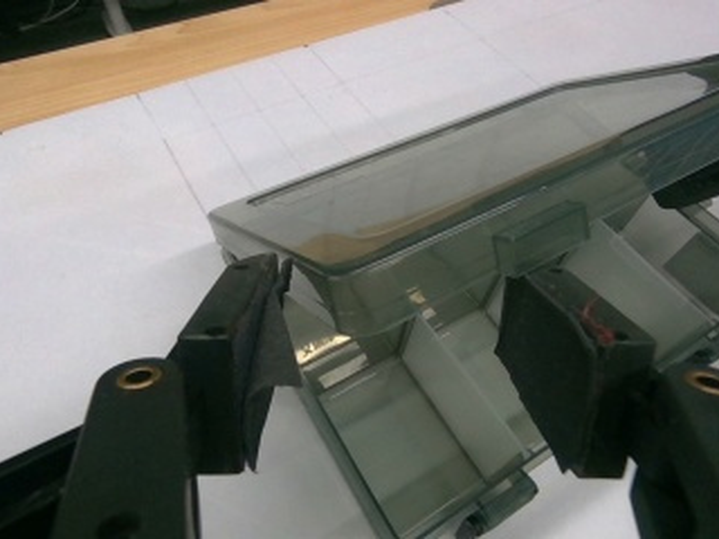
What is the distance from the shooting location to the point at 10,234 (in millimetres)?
236

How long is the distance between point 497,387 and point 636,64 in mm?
290

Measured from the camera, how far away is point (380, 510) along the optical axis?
140mm

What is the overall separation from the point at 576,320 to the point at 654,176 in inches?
4.27

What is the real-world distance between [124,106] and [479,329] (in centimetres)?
24.7

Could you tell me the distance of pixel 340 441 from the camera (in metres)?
0.153

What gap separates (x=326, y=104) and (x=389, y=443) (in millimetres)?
212

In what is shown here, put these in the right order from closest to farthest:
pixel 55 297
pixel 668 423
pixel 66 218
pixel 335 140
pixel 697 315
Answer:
1. pixel 668 423
2. pixel 697 315
3. pixel 55 297
4. pixel 66 218
5. pixel 335 140

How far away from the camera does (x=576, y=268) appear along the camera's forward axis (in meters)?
0.235

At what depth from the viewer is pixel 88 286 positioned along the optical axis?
0.223 m

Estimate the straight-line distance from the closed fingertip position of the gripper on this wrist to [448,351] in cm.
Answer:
6.7

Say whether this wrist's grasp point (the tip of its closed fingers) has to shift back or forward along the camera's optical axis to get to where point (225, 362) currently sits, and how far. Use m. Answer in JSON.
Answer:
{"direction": "back", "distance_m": 0.041}

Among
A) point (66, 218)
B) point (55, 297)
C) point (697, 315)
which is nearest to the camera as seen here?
point (697, 315)

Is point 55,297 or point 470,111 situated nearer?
point 55,297

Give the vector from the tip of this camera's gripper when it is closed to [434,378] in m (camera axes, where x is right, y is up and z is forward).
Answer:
(0.023, -0.035, 0.078)

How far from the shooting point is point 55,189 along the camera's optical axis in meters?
0.254

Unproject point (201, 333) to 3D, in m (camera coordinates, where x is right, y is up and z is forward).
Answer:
(-0.024, -0.010, 0.073)

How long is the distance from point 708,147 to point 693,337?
7.4 cm

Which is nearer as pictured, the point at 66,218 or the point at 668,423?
the point at 668,423

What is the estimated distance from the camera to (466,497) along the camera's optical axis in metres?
0.145

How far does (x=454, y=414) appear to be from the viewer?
0.189 meters

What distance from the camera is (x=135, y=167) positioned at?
26.7cm

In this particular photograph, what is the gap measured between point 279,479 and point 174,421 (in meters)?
0.138

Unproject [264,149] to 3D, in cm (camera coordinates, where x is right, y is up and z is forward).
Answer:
(-5.6, 7.0, 28.2)

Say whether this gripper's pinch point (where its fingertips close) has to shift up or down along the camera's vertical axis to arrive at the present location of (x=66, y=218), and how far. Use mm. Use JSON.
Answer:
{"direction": "up", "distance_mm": 33}

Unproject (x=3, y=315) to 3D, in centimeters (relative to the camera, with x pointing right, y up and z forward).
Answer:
(-15.9, -2.1, 21.1)
